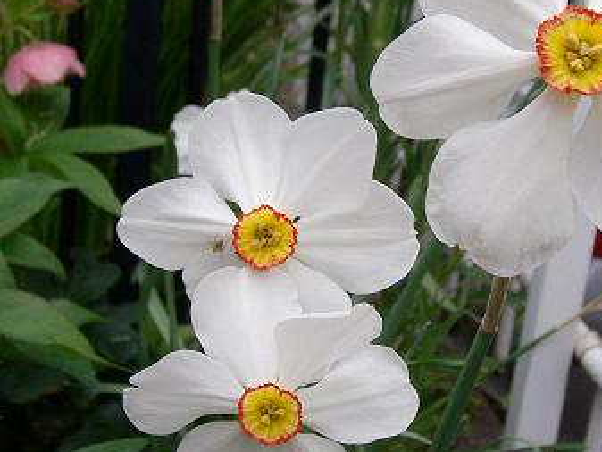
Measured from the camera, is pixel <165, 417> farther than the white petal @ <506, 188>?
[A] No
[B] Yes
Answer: [B]
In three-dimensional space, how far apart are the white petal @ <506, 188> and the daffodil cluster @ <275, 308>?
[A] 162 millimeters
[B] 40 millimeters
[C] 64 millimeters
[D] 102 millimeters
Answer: [C]
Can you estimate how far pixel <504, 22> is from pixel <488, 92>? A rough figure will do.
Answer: 15 millimeters.
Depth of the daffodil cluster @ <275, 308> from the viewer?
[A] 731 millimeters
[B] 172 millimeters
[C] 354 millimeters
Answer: [C]
